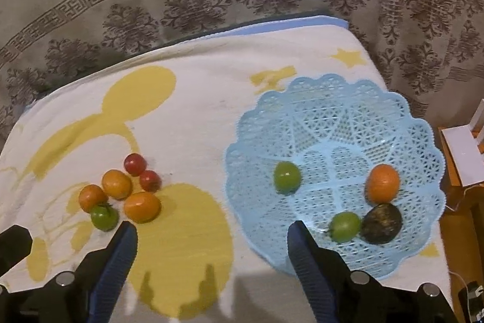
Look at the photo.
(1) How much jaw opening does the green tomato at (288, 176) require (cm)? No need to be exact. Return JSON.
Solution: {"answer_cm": 3}
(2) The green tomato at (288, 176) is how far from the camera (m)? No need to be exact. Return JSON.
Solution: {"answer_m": 0.25}
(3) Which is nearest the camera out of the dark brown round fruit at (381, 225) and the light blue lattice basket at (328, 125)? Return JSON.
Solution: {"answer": "dark brown round fruit"}
